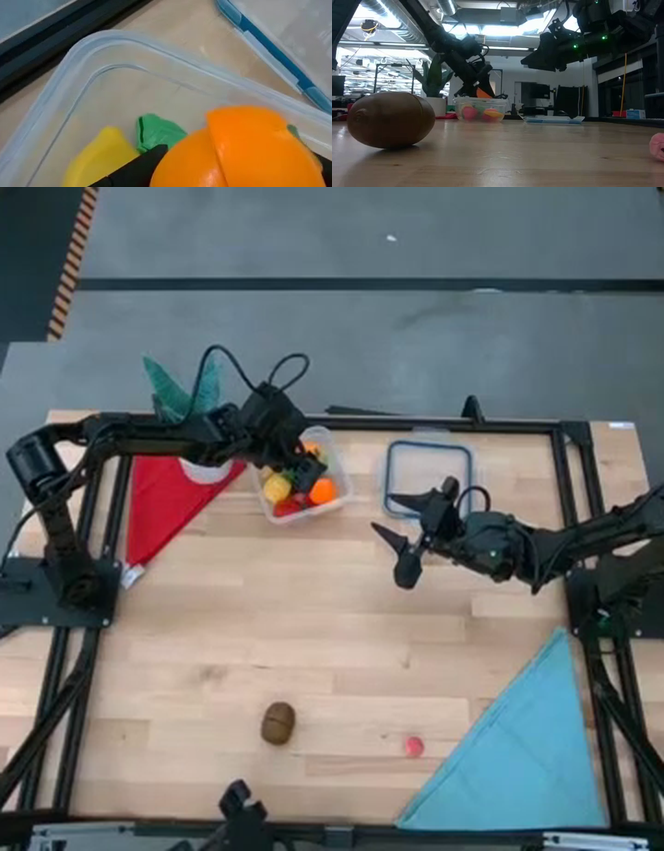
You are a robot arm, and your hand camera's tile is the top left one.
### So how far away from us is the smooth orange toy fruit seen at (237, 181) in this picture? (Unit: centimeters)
5.8 centimeters

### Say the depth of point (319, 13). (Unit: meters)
0.260 meters

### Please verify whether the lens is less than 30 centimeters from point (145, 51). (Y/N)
Y

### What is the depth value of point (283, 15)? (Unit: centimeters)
24.8 centimeters

